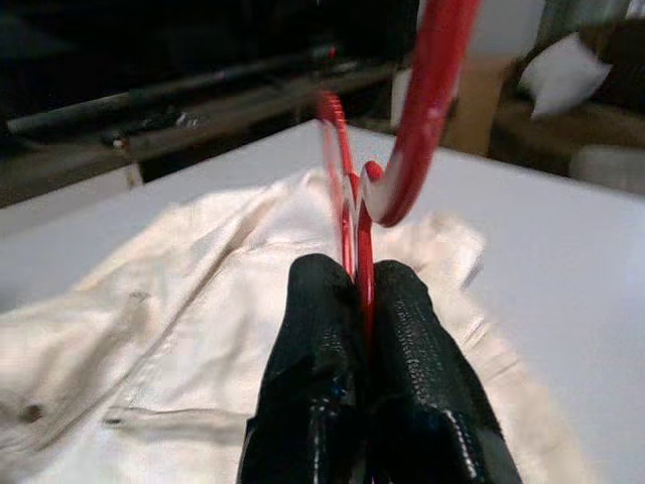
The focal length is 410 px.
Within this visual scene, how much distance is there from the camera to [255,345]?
0.274 metres

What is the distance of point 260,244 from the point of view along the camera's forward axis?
336 mm

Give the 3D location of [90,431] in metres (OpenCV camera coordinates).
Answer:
(-0.133, 0.109, 0.236)

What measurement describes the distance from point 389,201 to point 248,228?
0.284m

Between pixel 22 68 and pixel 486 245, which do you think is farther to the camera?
pixel 22 68

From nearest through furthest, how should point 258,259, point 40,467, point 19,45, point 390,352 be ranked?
point 390,352
point 40,467
point 258,259
point 19,45

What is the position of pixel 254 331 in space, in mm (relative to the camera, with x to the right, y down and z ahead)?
(-46, 62, 280)

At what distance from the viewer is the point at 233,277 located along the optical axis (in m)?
0.309

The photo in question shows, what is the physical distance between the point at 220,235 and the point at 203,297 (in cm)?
5.4

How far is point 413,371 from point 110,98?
1.171 meters

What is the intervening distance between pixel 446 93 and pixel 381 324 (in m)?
0.039

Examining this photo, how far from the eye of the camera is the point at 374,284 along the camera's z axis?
0.272 feet

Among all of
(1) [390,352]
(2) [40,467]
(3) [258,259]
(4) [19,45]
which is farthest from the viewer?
(4) [19,45]

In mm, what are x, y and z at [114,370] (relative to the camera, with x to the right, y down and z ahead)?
(-128, 80, 252)

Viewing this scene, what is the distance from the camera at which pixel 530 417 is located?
0.235 meters

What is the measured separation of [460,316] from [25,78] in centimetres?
107.1

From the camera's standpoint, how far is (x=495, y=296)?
0.324 metres

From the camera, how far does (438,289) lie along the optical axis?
0.301 m

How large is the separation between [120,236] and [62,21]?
30.46 inches

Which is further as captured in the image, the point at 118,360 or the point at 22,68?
the point at 22,68

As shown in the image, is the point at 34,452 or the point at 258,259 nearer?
the point at 34,452

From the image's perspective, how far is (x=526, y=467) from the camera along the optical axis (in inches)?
8.34

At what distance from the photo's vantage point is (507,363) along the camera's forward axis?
265mm
